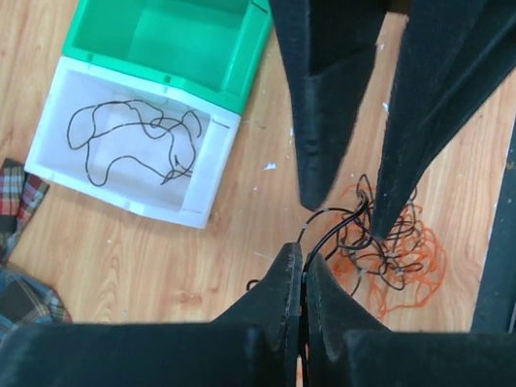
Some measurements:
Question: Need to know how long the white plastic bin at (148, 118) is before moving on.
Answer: 18.7 centimeters

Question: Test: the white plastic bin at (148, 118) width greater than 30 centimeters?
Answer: no

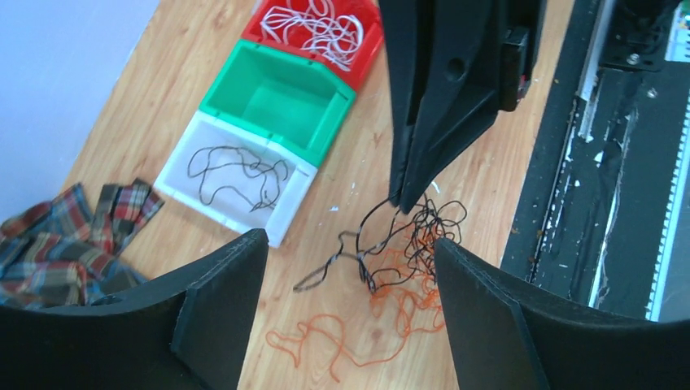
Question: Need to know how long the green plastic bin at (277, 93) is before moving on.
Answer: 18.4 centimeters

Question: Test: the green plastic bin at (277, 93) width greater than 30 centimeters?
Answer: no

